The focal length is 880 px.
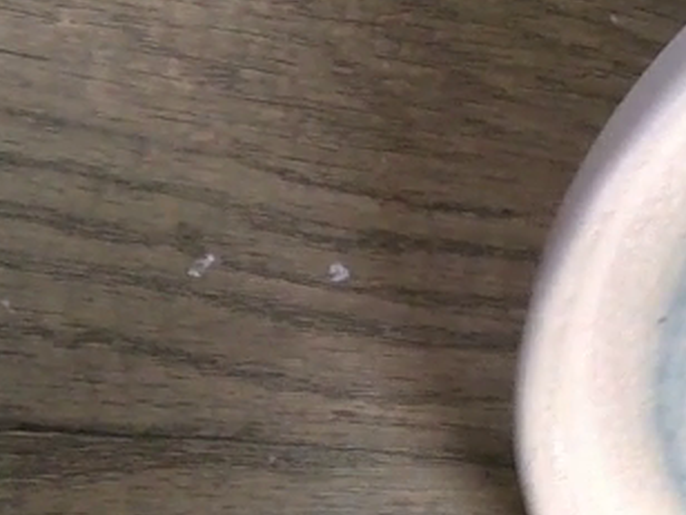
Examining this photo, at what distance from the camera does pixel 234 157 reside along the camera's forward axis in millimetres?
167

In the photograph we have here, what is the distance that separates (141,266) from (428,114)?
0.07m

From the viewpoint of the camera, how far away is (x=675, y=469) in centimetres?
14.2

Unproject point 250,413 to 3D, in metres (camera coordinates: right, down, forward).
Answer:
(-0.017, 0.028, 0.158)

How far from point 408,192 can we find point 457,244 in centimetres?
1.4

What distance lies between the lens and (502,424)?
0.17 m

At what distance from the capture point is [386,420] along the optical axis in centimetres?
16.6

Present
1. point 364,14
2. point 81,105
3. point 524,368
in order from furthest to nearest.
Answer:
point 364,14
point 81,105
point 524,368

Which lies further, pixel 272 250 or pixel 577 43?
pixel 577 43

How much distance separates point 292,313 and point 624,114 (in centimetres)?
7.4

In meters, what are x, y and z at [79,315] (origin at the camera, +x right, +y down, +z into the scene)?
(-0.046, 0.010, 0.151)

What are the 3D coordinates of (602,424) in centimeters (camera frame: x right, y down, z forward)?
(4.1, 2.7, 13.7)

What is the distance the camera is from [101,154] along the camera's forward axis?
6.23 inches

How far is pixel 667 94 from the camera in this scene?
108mm

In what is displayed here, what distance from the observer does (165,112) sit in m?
0.16

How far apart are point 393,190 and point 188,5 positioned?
2.08 inches

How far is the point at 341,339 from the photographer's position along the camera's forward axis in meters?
0.17

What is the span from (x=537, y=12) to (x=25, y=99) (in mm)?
110

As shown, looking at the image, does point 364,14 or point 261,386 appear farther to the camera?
point 364,14

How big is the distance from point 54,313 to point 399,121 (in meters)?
0.08

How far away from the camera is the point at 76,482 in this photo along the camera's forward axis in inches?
5.74

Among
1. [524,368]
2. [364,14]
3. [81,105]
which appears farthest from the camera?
[364,14]
